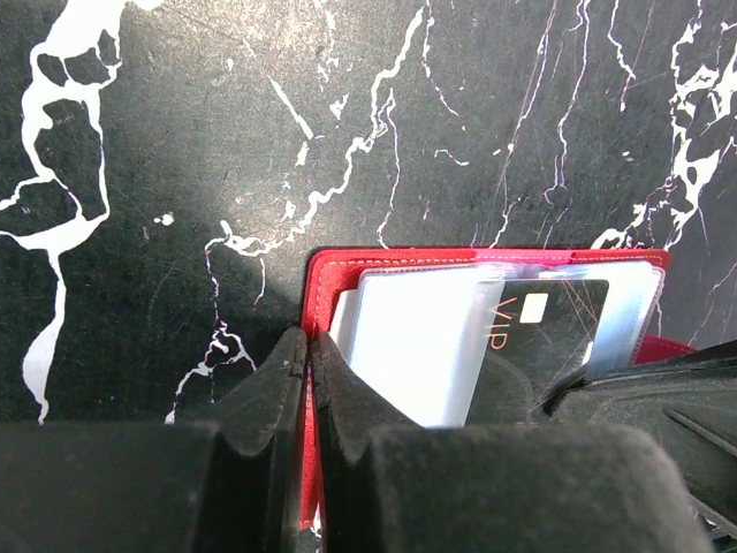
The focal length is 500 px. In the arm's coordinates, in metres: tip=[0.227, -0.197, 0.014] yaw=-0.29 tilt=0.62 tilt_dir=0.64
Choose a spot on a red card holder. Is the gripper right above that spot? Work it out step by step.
Red card holder: at (339, 265)
Spot straight below the gripper: (304, 337)
Gap right in the picture ≈ 0.010 m
Gap up in the picture ≈ 0.023 m
Picture right, in the arm's axes = (cos(yaw), sin(yaw)) = (cos(-0.29), sin(-0.29)) = (0.958, -0.286)
Picture up, in the arm's axes = (-sin(yaw), cos(yaw)) = (0.286, 0.958)
Move = gap right × picture right + gap up × picture up = 0.010 × (0.958, -0.286) + 0.023 × (0.286, 0.958) = (0.016, 0.019) m
Target = tip + move = (0.227, -0.197) + (0.016, 0.019) = (0.243, -0.178) m
Length of the move = √(0.016² + 0.019²) = 0.025 m
Lined up (within 0.02 m)? 0.025 ≥ 0.02, so no
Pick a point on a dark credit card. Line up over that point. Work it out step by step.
Dark credit card: at (545, 313)
Spot straight below the gripper: (304, 337)
Gap right in the picture ≈ 0.085 m
Gap up in the picture ≈ -0.003 m
Picture right, in the arm's axes = (cos(yaw), sin(yaw)) = (cos(-0.29), sin(-0.29)) = (0.958, -0.286)
Picture up, in the arm's axes = (-sin(yaw), cos(yaw)) = (0.286, 0.958)
Move = gap right × picture right + gap up × picture up = 0.085 × (0.958, -0.286) + (-0.003) × (0.286, 0.958) = (0.081, -0.027) m
Target = tip + move = (0.227, -0.197) + (0.081, -0.027) = (0.308, -0.224) m
Length of the move = √(0.081² + (-0.027)²) = 0.085 m
Lined up already (within 0.02 m)? 0.085 ≥ 0.02, so no
